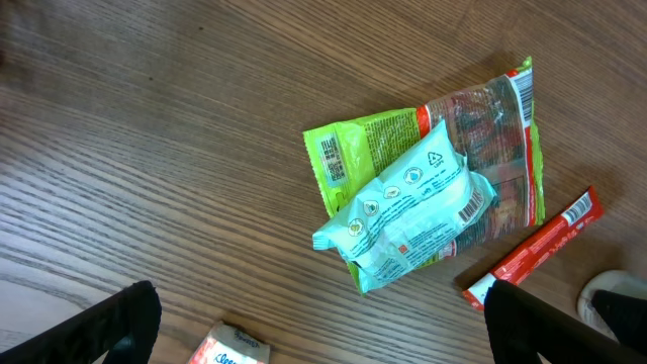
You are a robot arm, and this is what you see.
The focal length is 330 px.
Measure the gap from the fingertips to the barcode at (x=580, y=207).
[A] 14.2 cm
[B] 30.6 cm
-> B
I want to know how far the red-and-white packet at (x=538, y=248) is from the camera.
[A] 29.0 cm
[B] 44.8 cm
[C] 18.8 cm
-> A
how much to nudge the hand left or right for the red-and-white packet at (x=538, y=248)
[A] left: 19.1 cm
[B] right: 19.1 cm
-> B
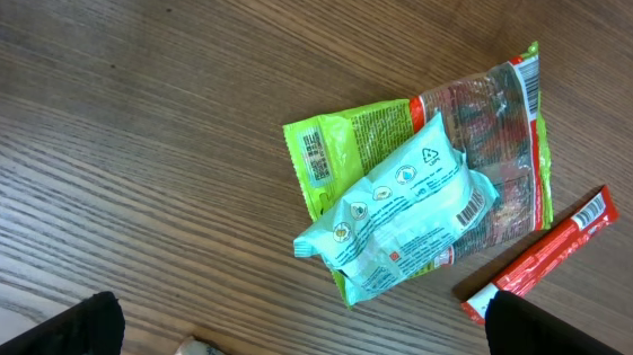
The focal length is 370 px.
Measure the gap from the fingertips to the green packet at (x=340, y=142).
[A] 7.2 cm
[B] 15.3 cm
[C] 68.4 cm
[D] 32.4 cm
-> B
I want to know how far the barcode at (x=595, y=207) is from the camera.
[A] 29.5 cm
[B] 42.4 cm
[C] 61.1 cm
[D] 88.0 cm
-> A
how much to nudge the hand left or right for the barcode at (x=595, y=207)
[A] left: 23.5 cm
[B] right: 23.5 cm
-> B
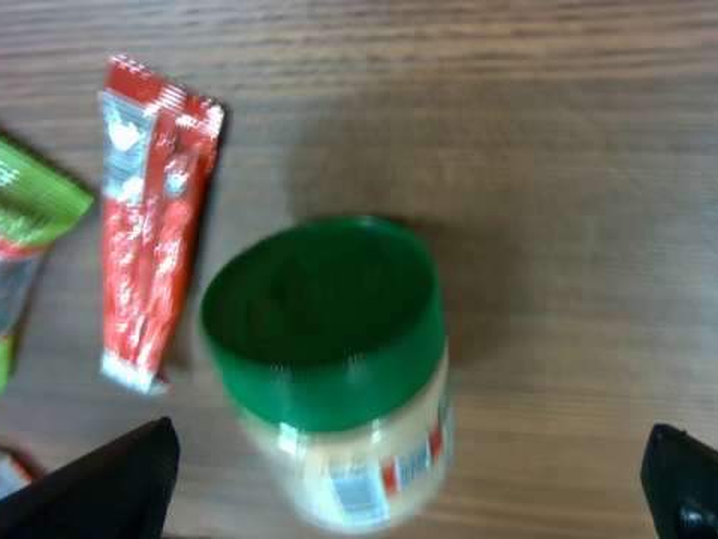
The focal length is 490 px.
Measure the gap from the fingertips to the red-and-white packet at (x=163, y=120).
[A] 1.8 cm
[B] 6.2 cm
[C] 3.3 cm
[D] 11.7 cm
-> D
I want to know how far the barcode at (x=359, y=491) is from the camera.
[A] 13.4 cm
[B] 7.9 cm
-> A
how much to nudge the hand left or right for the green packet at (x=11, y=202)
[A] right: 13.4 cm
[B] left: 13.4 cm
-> B
